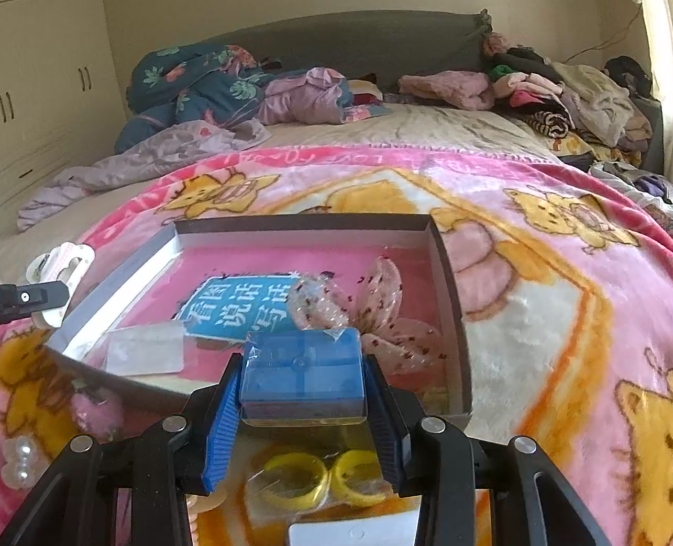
Is it more than 200 cm from the camera to pixel (209, 65)? Yes or no?
no
Answer this for the image: pixel (215, 286) closer to the camera than pixel (92, 140)? Yes or no?
yes
How far from the camera would you say pixel (399, 480) is, in centimeters? No need to be exact. Just the number.
6
is pixel (327, 83) more distant from the lens than pixel (103, 409)
Yes or no?
yes
How far is pixel (133, 391) from me, looking through this camera, in centimeters? No need to be exact. Just the number.
16
Let me check the distance from pixel (209, 65) to pixel (92, 140). (Unit: centimeters) No need to be exact. Just the number.
171
